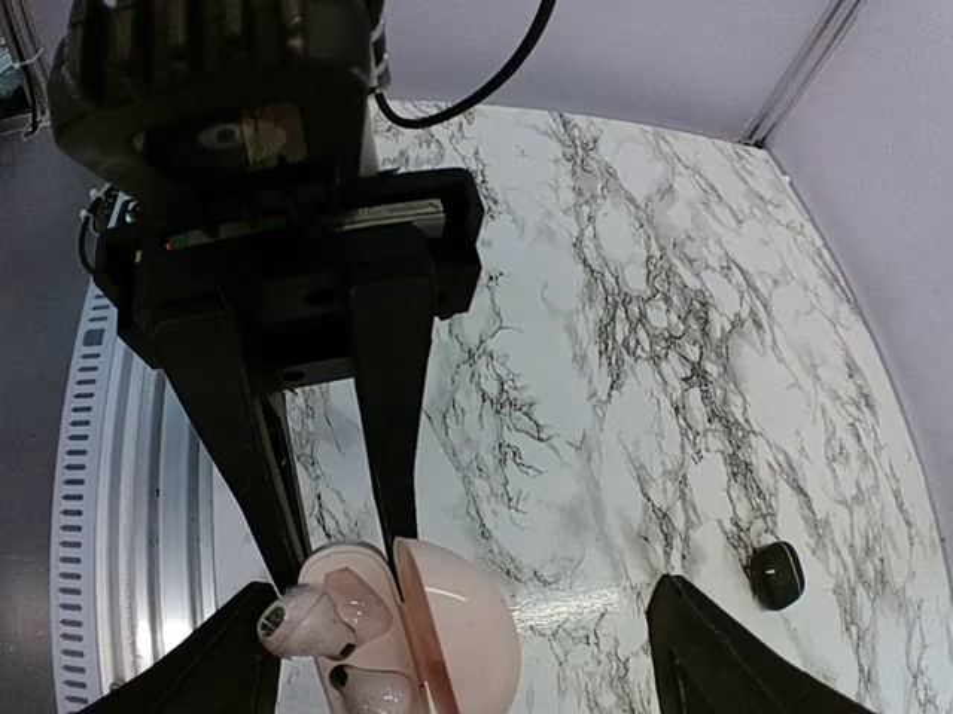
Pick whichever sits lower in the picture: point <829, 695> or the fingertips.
Point <829, 695>.
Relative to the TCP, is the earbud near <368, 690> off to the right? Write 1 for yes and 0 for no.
0
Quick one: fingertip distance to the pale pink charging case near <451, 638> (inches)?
Around 0.6 in.
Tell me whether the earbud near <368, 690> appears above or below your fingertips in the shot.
Below.
